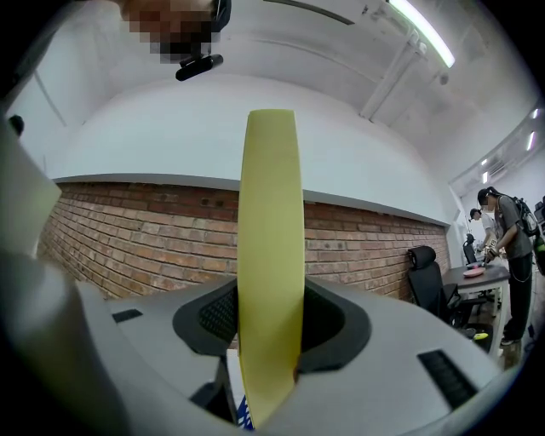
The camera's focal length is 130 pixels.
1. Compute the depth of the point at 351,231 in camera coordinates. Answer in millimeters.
693 mm
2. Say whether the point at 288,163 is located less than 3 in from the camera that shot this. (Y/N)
N
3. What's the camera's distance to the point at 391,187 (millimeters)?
755 mm
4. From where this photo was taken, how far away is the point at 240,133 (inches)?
24.8 in
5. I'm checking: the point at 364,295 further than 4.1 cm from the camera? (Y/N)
Y
